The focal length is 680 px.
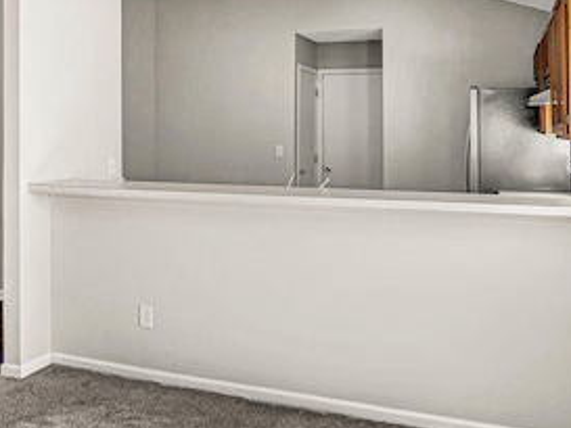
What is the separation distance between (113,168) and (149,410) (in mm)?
1662

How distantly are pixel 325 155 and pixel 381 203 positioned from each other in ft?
13.7

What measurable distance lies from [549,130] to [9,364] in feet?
10.6

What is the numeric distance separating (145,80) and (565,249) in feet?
15.7

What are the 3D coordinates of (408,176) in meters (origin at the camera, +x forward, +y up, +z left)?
(6.04, 0.34, -1.08)

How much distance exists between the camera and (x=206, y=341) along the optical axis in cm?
345

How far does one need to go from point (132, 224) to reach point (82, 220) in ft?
1.07

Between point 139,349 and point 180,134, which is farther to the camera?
point 180,134

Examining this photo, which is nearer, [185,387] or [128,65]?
[185,387]

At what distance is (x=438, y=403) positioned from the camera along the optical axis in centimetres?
306

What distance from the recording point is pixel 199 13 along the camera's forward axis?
6513 mm

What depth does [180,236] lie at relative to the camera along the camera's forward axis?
3.45m

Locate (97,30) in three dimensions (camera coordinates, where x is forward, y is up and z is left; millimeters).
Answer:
(4037, 1123, 1149)

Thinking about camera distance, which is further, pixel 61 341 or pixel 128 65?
pixel 128 65

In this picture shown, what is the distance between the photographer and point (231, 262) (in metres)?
3.35

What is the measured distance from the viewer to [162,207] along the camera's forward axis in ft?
11.4

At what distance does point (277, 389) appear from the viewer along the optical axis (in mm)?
3321

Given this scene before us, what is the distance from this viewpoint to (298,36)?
6.28 meters

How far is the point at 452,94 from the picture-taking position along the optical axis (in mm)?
5839

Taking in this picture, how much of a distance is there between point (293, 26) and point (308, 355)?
3796 mm

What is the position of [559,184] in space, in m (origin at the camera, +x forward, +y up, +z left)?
(4.97, 0.22, -1.96)
